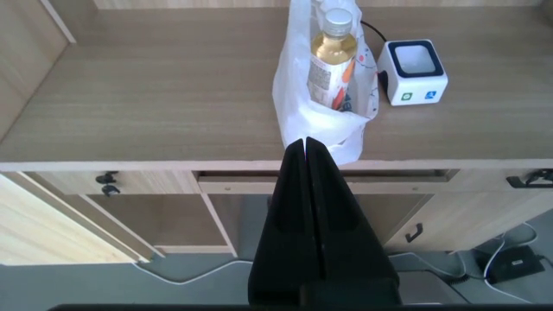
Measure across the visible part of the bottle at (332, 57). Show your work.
Real size ≈ 6.7 cm
Endpoints: (311, 56), (354, 60)
Size in the image = √((354 - 311)² + (60 - 56)²) = 43 px
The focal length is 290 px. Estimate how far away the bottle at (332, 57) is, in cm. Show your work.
Depth = focal length × real size / size in the image = 290 × 6.7 / 43 = 45.2 cm
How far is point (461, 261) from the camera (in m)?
1.090
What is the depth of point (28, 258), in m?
1.080
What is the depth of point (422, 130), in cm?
52.6
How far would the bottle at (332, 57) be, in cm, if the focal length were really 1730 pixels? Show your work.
Depth = focal length × real size / size in the image = 1730 × 6.7 / 43 = 269.6 cm
